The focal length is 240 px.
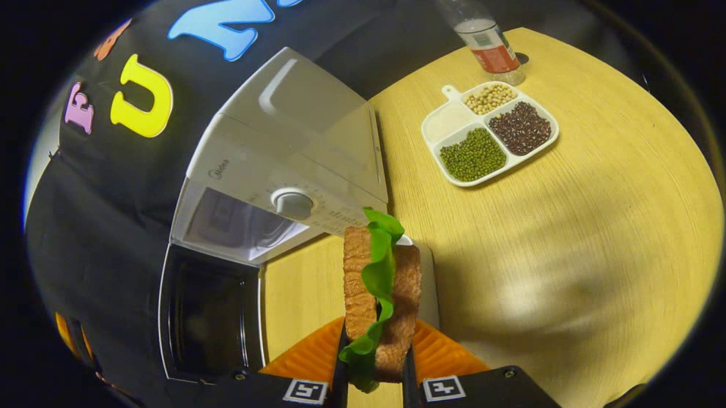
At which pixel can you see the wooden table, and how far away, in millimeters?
(560, 245), 150 millimeters

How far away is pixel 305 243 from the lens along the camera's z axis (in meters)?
0.439

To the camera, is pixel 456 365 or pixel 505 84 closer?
pixel 456 365

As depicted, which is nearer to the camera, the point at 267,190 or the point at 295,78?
the point at 267,190

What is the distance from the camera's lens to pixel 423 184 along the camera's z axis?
0.297 meters

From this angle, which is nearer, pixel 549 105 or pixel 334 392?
pixel 334 392

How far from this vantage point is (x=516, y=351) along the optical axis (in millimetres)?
134

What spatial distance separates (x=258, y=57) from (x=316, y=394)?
0.613 m

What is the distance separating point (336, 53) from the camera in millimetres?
409

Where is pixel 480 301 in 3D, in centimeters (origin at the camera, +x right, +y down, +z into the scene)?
(11.2, 10.3, 18.4)

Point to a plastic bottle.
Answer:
(480, 34)

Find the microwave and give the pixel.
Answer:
(281, 165)

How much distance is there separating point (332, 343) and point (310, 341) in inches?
0.45

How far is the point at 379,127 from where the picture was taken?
1.385 ft

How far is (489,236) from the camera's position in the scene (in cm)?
20.8

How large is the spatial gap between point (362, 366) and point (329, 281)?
0.270 m

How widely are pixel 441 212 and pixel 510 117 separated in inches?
6.35

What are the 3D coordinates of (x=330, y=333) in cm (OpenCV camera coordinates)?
(-1.8, 7.7, 10.6)

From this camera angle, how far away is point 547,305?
0.449 ft

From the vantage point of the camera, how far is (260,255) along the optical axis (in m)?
0.471
